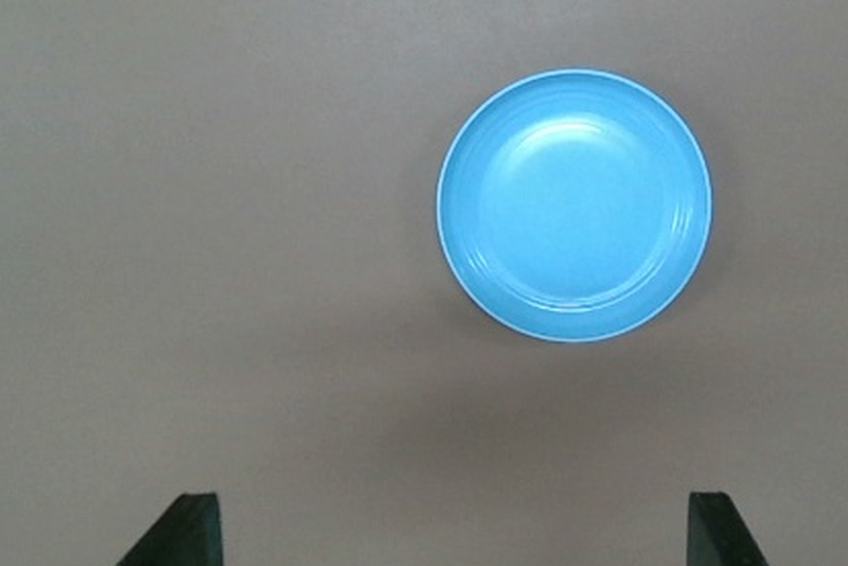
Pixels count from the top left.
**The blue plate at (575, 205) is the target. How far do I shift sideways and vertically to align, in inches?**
Roughly 2.4 in right and 1.1 in up.

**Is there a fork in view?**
No, there is no fork in view.

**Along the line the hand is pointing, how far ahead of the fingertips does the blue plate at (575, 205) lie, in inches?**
16.8 in more.

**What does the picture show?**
A round blue plate sits on a plain grey-brown surface, with two dark gripper fingertips at the bottom edge.

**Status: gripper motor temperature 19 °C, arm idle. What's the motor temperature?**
19 °C

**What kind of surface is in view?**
A plain, smooth grey-brown surface

